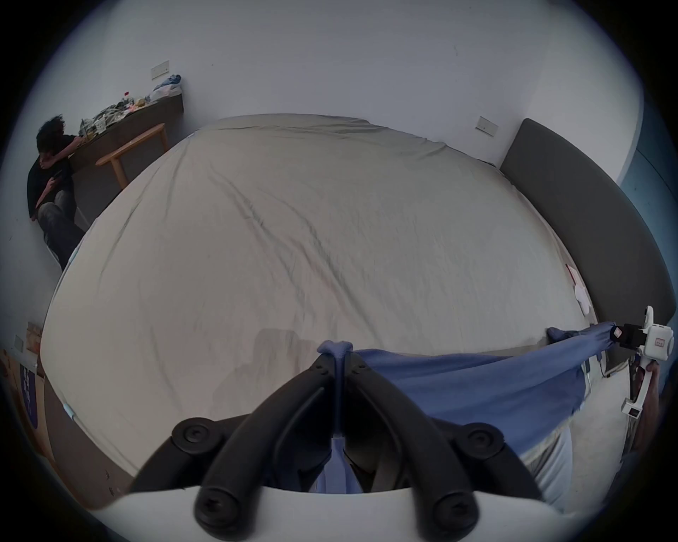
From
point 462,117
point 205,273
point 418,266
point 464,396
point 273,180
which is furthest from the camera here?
point 462,117

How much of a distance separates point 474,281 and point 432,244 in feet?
0.373

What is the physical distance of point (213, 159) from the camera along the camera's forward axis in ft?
1.609

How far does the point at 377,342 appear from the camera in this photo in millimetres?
245

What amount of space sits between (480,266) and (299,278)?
368mm

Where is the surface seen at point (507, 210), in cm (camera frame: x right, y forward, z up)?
(67.7, 59.7, 24.6)

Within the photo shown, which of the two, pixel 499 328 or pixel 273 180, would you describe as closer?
pixel 499 328

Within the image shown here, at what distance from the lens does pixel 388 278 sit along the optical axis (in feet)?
1.010

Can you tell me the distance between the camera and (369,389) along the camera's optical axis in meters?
0.071

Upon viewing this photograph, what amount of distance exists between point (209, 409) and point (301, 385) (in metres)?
0.199

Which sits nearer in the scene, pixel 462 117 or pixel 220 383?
pixel 220 383

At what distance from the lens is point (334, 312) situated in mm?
262

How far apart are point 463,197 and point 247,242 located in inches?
25.14

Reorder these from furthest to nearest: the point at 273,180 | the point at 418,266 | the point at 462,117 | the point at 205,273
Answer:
the point at 462,117
the point at 273,180
the point at 418,266
the point at 205,273

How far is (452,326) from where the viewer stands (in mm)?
271

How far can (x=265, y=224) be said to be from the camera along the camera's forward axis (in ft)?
1.111

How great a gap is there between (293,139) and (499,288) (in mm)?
786

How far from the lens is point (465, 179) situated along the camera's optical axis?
0.671 metres

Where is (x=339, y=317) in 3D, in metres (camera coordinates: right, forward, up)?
(0.000, 0.258, -0.060)

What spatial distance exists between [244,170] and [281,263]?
0.345 meters

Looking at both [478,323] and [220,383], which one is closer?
[220,383]

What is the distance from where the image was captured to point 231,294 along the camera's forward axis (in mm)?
255

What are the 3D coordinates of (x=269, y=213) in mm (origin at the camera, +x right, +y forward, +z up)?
(-133, 359, 112)
